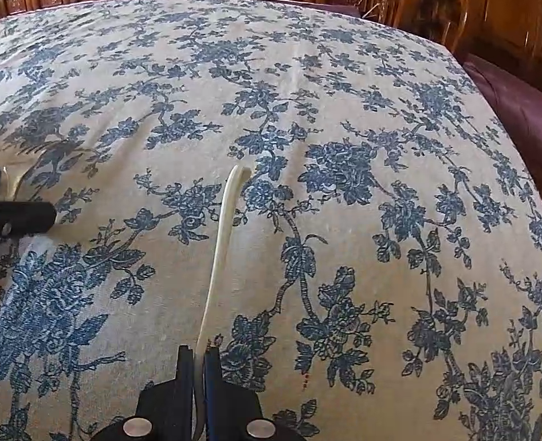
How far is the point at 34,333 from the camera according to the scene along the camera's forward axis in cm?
12.4

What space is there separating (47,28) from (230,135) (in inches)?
19.01

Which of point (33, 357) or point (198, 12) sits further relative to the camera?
point (198, 12)

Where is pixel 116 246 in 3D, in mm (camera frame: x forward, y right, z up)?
(162, -76, -12)

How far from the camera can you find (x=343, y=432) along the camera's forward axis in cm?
11.7

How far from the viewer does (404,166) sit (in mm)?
237

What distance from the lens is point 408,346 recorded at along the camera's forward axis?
146 millimetres

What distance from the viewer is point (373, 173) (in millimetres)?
224

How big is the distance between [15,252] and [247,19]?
434mm

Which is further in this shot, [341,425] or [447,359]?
[447,359]

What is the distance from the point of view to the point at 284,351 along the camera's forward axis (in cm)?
13.7

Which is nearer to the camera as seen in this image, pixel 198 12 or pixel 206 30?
pixel 206 30

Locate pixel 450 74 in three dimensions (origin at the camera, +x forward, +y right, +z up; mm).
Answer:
(413, 254, 204)

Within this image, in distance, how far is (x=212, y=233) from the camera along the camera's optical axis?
0.174m

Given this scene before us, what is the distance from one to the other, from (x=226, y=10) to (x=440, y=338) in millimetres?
520

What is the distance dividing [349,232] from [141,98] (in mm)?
194

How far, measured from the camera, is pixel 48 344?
0.122m

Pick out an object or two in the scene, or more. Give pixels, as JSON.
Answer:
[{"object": "white plastic fork", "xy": [220, 240]}]
